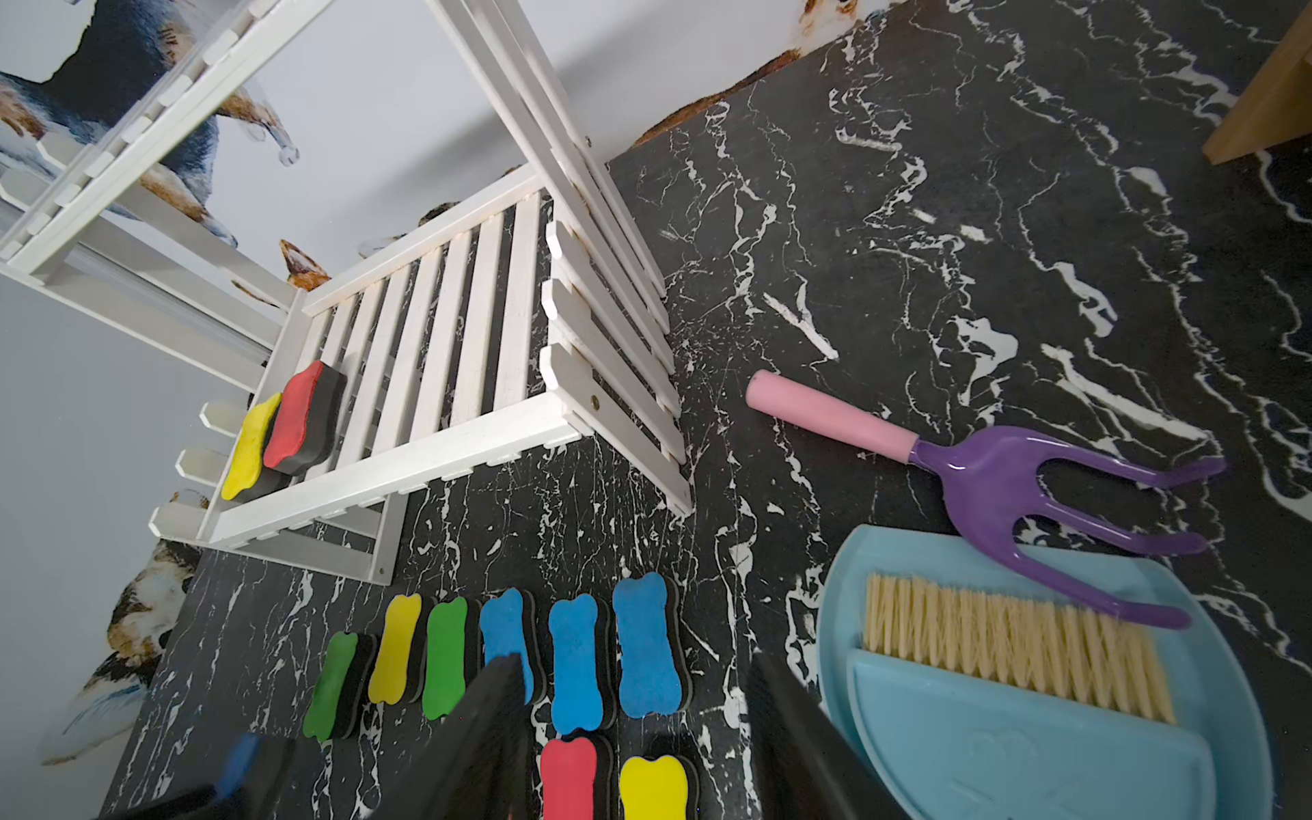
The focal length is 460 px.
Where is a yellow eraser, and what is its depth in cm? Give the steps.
Pixel: (653, 781)
Edges: (619, 787), (689, 787)
Span in the image = 689 − 619 = 70 px
Physical span ≈ 3.8 cm
Depth = focal length × physical span ÷ span in the image = 460 × 3.8 ÷ 70 = 25.0 cm
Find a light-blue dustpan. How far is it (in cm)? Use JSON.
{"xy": [972, 747], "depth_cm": 19.9}
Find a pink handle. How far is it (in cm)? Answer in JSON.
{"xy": [808, 408], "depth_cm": 28.6}
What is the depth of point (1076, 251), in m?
0.272
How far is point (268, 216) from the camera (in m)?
0.625
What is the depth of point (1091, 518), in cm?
21.9
